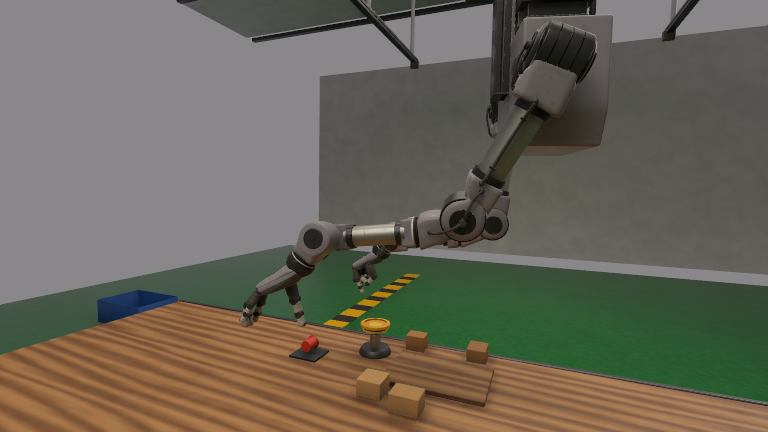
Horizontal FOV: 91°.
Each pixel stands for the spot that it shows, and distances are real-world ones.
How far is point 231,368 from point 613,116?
8164 mm

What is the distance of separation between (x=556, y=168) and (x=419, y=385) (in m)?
7.609

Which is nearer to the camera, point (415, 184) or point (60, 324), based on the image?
point (60, 324)

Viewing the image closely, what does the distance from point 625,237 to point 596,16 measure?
308.93 inches

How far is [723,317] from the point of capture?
4181mm

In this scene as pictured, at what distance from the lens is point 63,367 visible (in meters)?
1.144

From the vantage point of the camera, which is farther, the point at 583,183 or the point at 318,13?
the point at 583,183

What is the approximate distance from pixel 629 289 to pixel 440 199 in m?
4.202

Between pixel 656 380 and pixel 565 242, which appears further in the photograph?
pixel 565 242

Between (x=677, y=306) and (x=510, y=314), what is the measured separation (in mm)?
2186

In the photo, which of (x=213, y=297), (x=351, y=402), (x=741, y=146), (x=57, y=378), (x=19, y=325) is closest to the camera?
(x=351, y=402)

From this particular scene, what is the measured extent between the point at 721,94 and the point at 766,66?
0.710m

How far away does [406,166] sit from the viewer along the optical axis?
8.922 meters

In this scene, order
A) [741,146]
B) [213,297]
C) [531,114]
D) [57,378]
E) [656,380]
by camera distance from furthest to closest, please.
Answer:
[741,146]
[213,297]
[656,380]
[57,378]
[531,114]

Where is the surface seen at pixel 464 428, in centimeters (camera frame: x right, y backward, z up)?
(18.8, -88.4, -49.5)

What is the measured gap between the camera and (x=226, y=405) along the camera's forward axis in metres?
0.960

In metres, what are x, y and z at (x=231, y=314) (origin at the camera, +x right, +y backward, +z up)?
(-0.663, -1.649, -0.428)

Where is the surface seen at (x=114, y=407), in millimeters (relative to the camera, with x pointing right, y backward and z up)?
(-669, -943, -476)

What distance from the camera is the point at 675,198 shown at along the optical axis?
6970 mm

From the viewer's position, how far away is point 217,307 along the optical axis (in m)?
1.742

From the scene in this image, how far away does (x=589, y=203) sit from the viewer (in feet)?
24.634

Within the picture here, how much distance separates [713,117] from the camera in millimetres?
6694

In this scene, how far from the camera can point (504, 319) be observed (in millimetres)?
3985
